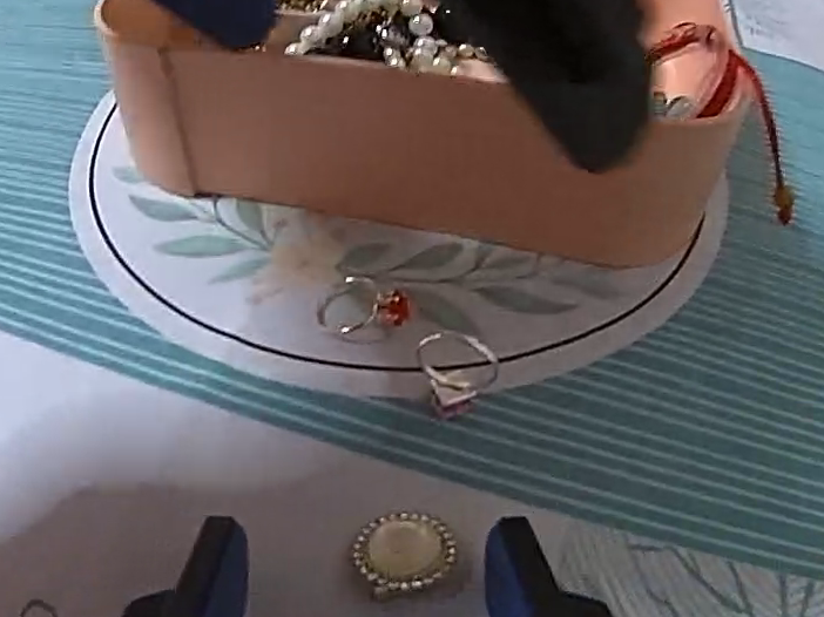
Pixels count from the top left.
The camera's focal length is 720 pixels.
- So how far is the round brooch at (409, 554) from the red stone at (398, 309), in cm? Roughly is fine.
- Approximately 6 cm
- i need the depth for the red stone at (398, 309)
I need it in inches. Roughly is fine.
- Approximately 7 in
